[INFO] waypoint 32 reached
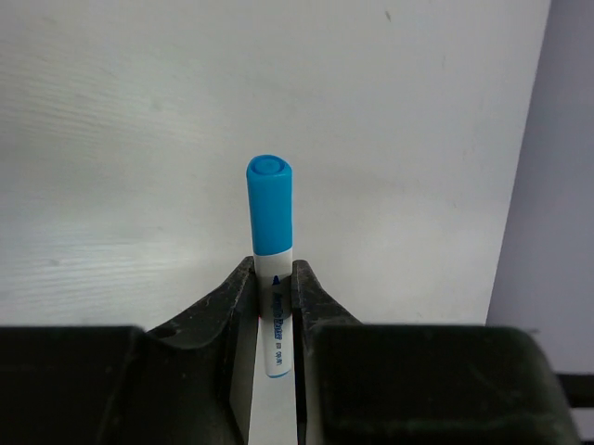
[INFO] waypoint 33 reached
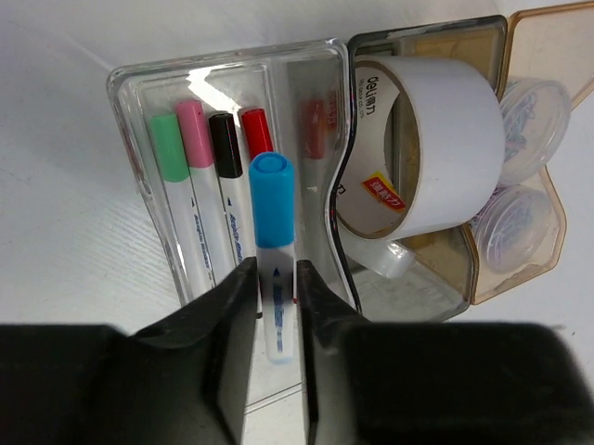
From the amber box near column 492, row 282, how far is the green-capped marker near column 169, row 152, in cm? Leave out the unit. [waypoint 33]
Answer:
20.6
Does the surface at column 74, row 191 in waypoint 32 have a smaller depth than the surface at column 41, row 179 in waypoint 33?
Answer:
Nope.
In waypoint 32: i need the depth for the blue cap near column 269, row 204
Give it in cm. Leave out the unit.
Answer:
11.2
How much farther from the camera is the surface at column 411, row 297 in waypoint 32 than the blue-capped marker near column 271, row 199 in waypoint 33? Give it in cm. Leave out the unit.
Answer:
36.7
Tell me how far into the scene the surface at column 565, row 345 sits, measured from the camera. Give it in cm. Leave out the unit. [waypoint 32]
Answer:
61.6
